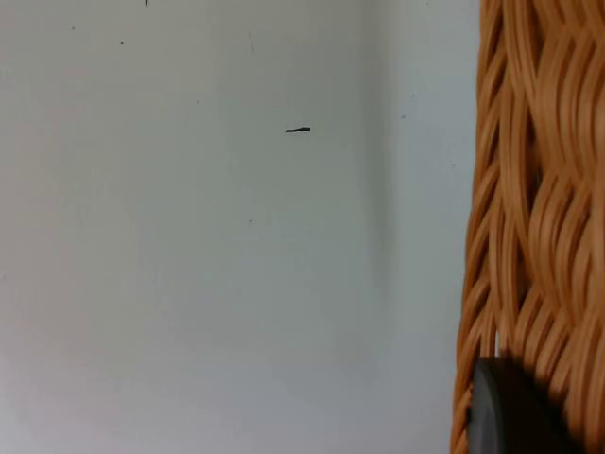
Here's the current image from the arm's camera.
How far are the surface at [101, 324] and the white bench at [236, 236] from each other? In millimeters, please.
Somewhere around 82 mm.

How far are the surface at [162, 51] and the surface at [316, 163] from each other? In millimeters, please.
Somewhere around 100 mm.

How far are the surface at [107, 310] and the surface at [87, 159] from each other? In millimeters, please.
Somewhere around 77 mm.

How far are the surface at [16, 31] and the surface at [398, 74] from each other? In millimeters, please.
Somewhere around 201 mm.

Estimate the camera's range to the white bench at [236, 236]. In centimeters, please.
Close to 31.8 cm.

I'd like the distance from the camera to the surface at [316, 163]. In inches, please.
The depth is 13.0 in.

